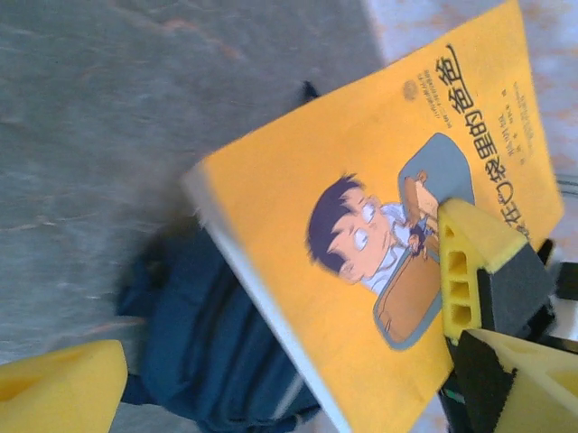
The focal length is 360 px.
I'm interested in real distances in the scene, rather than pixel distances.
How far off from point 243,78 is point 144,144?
0.132 metres

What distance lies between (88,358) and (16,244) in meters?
0.205

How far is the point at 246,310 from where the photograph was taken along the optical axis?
1.004 feet

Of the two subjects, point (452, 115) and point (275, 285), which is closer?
point (275, 285)

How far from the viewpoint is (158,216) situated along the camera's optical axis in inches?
12.51

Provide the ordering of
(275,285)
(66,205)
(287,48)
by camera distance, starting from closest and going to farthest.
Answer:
1. (275,285)
2. (66,205)
3. (287,48)

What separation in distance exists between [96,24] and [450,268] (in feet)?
0.890

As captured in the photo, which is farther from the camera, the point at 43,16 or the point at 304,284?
the point at 43,16

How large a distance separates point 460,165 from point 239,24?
0.266m

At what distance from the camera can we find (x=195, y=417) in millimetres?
329

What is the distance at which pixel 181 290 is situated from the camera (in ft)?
0.915

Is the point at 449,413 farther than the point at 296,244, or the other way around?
the point at 449,413

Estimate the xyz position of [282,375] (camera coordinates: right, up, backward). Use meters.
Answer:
(-0.002, -0.157, -0.350)

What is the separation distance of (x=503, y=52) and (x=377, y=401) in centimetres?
19.4

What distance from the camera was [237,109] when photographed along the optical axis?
1.197 ft

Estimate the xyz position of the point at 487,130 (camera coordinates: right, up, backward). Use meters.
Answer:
(0.110, 0.047, -0.191)

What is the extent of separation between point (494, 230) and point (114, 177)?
260mm

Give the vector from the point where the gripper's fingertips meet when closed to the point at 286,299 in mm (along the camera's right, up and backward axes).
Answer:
(0, 5, -33)

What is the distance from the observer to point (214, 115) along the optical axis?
0.344m

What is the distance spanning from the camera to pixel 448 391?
17.2 cm

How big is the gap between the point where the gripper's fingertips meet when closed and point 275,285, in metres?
0.033

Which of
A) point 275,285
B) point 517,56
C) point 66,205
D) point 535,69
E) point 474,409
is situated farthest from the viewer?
point 535,69

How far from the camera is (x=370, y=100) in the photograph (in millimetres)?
148

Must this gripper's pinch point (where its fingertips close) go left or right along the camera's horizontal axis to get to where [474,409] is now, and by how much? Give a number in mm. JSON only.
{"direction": "right", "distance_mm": 45}

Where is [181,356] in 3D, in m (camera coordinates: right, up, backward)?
(-0.085, -0.114, -0.290)

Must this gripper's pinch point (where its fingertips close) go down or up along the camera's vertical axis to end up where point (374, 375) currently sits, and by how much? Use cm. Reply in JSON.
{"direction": "down", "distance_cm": 3.1}

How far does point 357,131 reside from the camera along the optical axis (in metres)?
0.144
